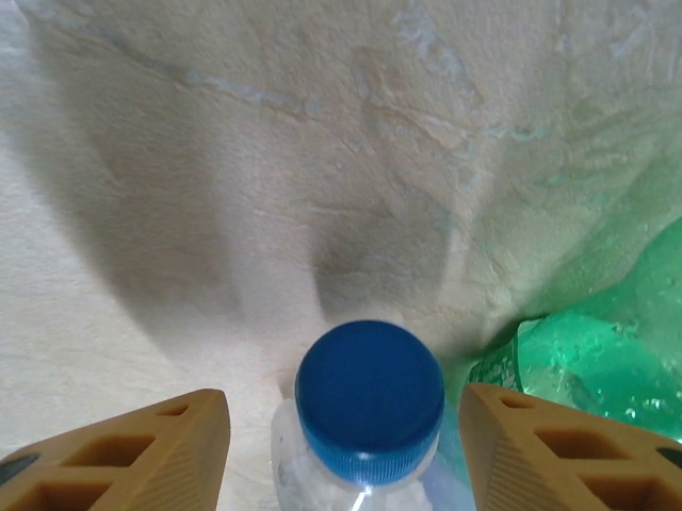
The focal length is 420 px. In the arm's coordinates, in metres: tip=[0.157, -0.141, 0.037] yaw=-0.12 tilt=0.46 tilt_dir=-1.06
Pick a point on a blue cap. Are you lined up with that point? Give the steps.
Blue cap: at (370, 389)
Where the gripper would land: (340, 404)
Gap right in the picture ≈ 0.004 m
Gap up in the picture ≈ 0.016 m
Picture right, in the arm's axes = (cos(yaw), sin(yaw)) = (cos(-0.12), sin(-0.12)) = (0.993, -0.120)
Picture up, in the arm's axes = (-sin(yaw), cos(yaw)) = (0.120, 0.993)
Move = gap right · picture right + gap up · picture up = 0.004 · (0.993, -0.120) + 0.016 · (0.120, 0.993) = (0.006, 0.015) m
New position = tip + move = (0.157, -0.141) + (0.006, 0.015) = (0.163, -0.126) m
Length of the move = √(0.006² + 0.015²) = 0.016 m
Lined up (within 0.02 m)? 0.016 < 0.02, so yes
